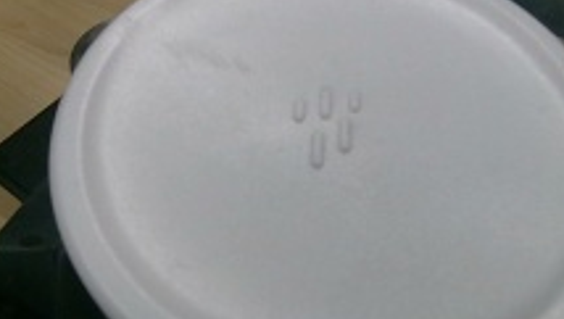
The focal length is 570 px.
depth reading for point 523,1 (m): 1.490
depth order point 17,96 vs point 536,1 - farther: point 536,1
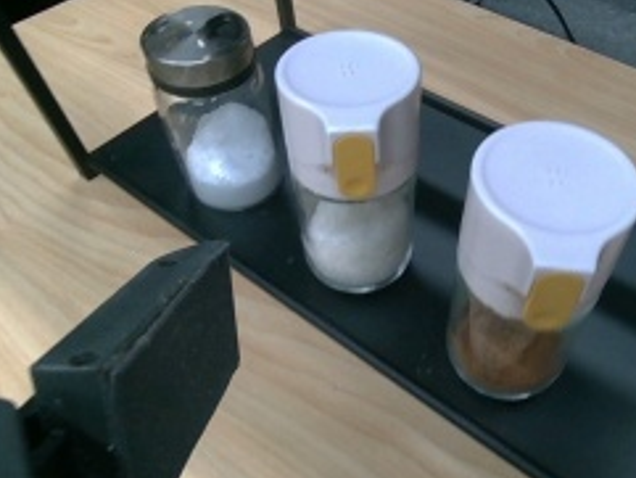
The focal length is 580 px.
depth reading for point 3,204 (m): 0.411
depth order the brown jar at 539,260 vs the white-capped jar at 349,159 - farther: white-capped jar
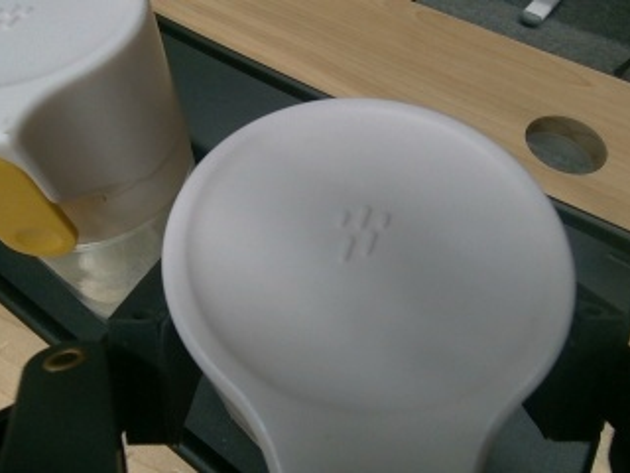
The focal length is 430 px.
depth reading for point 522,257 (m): 0.066
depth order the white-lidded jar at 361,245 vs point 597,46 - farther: point 597,46
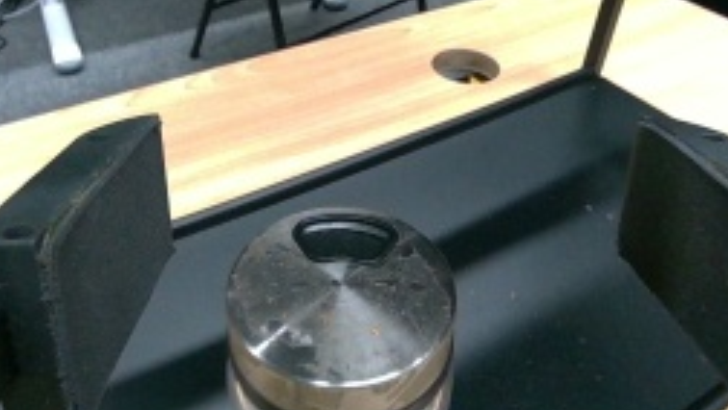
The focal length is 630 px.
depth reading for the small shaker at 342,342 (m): 0.137
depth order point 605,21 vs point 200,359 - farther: point 605,21
